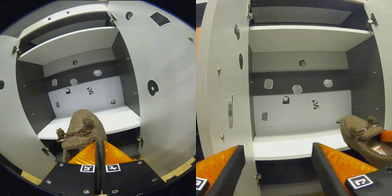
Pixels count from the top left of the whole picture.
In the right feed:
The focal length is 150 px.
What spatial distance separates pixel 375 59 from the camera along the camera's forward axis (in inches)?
19.98

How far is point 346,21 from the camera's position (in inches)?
25.45

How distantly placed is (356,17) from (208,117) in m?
0.742

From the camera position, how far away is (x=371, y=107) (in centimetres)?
57.8

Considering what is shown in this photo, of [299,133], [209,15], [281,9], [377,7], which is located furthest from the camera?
[299,133]

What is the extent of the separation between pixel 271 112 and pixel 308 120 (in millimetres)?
197

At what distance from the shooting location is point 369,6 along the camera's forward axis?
0.432 m

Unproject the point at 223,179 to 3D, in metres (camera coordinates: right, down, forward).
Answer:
(-0.047, 0.070, 0.080)

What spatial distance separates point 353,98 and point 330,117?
166mm

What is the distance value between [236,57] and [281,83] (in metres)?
0.449

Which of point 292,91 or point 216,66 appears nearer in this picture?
point 216,66

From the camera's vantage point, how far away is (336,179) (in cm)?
8.2

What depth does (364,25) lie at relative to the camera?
517 millimetres

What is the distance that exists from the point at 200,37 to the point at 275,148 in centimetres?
47.9

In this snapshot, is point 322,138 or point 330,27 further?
point 322,138

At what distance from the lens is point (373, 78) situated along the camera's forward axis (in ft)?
1.785

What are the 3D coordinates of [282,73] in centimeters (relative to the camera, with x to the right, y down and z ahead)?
(-5.5, -13.5, 69.7)

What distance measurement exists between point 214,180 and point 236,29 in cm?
29.3

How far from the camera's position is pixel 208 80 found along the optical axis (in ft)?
0.434

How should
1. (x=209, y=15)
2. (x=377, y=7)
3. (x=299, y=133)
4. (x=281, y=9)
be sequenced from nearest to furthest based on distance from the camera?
(x=209, y=15) → (x=377, y=7) → (x=281, y=9) → (x=299, y=133)

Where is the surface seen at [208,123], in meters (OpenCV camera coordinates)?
(-0.085, 0.032, 0.126)

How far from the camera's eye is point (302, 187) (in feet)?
1.608

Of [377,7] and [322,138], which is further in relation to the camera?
[322,138]
